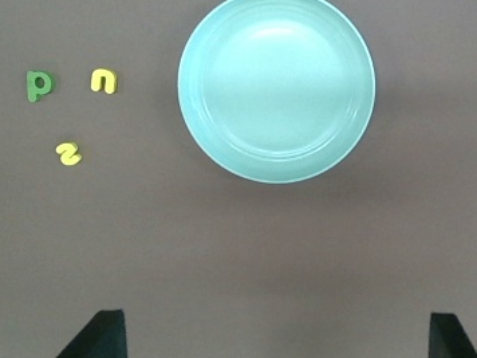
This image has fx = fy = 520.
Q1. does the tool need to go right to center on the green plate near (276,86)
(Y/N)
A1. N

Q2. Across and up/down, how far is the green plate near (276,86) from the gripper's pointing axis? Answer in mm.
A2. 27 to the left / 68 up

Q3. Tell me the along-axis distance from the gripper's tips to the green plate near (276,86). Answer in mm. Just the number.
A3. 389

